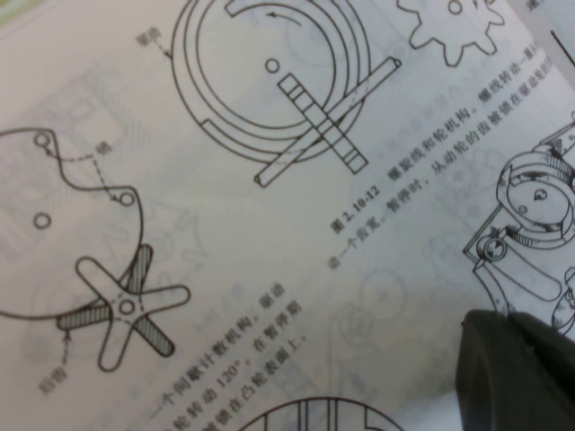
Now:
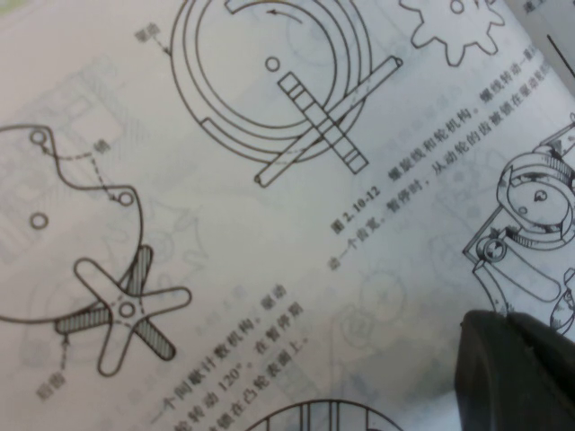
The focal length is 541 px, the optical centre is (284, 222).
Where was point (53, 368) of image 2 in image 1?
[55, 363]
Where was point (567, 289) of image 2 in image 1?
[568, 288]
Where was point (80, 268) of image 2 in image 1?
[81, 267]
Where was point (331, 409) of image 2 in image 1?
[330, 406]
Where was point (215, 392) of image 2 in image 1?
[213, 388]
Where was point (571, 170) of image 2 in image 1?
[572, 169]
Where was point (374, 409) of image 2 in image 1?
[372, 407]
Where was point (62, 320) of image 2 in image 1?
[64, 316]
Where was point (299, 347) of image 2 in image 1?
[297, 345]
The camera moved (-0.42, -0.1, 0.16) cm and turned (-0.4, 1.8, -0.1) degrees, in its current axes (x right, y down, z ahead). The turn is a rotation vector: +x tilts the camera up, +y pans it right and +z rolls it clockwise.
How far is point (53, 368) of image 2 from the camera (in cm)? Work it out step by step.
Same point in image 1: (55, 363)
Lens distortion: small
Corrected for the turn = (55, 363) rotated by (0.4, -1.8, 0.1) degrees = (35, 360)
Shift in x = 35 - 53 = -18 px
Pixels from centre = 35 - 284 = -249 px
Depth = (focal length * move right - pixels from centre * move ahead) / shift = (541 * (-0.42) - (-249) * 0.16) / (-18) = (-227.22 - (-39.84)) / (-18) = -187.38 / (-18) = 10.4 cm
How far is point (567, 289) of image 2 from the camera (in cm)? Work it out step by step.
Same point in image 1: (568, 288)
Lens distortion: small
Corrected for the turn = (568, 288) rotated by (0.4, -1.8, 0.1) degrees = (546, 284)
Shift in x = 546 - 567 = -21 px
Pixels from centre = 546 - 284 = 262 px
Depth = (focal length * move right - pixels from centre * move ahead) / shift = (541 * (-0.42) - 262 * 0.16) / (-21) = (-227.22 - 41.92) / (-21) = -269.14 / (-21) = 12.8 cm
